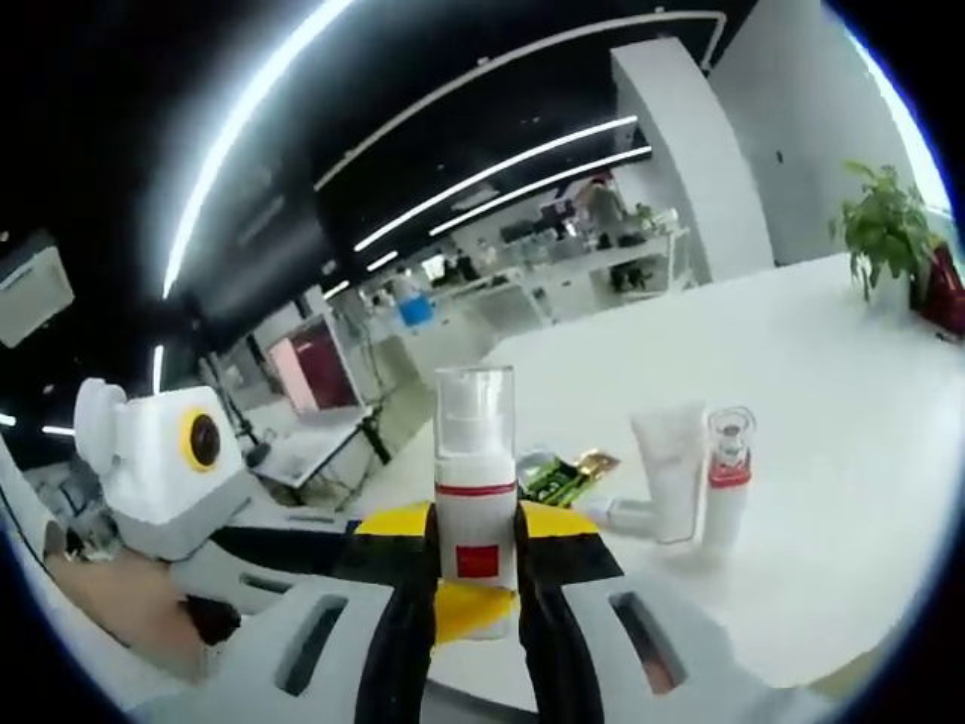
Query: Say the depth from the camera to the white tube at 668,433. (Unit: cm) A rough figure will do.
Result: Depth: 20 cm.
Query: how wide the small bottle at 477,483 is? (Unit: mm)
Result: Around 27 mm across.
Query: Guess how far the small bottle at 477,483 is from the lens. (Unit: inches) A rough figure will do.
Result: Around 4 in.
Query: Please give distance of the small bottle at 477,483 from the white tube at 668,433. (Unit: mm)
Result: Somewhere around 177 mm.
